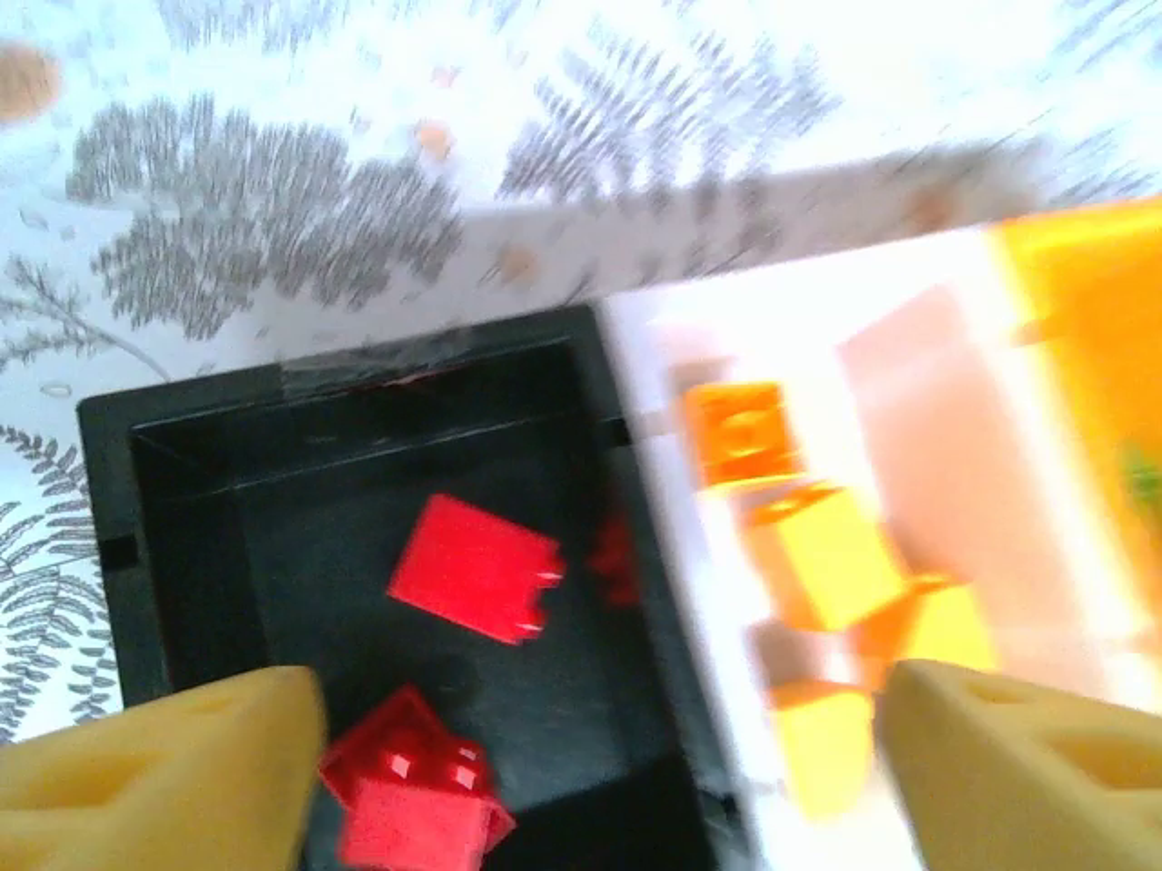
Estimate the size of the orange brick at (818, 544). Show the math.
Physical size ≈ 4.5 cm
Edges: (793, 492), (855, 623)
Size in pixels = sqrt((855 - 793)^2 + (623 - 492)^2) = 145 px
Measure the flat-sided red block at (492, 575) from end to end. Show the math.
Physical size ≈ 3.9 cm
Edges: (410, 542), (538, 594)
Size in pixels = sqrt((538 - 410)^2 + (594 - 542)^2) = 138 px
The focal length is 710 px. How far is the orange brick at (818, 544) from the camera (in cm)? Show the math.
Distance = focal length * physical size / size in pixels = 710 * 4.5 / 145 = 22.0 cm
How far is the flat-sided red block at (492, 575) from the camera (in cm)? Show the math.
Distance = focal length * physical size / size in pixels = 710 * 3.9 / 138 = 20.1 cm
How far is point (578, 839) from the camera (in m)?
0.221
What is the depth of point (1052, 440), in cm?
19.8
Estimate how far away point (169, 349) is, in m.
0.231
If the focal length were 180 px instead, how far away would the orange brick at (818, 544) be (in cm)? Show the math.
Distance = focal length * physical size / size in pixels = 180 * 4.5 / 145 = 5.6 cm
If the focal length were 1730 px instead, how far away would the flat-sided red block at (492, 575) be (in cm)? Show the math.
Distance = focal length * physical size / size in pixels = 1730 * 3.9 / 138 = 48.9 cm
